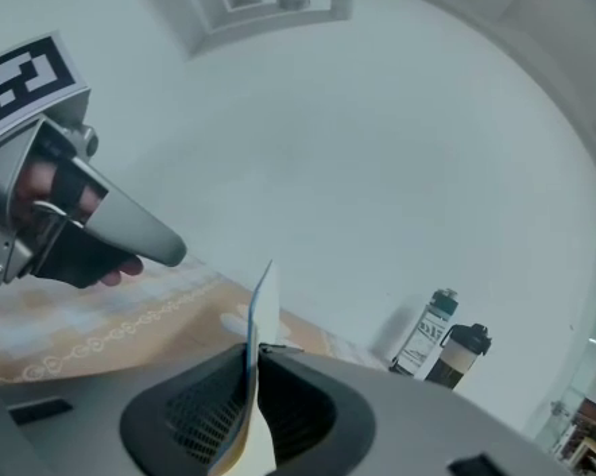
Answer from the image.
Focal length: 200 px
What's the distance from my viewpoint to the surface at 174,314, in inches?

Maybe 10.0 in.

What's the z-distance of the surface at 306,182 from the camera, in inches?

Depth: 23.1 in.

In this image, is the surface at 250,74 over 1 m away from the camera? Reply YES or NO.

NO.

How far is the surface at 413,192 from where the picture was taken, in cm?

Maybe 60.1 cm.

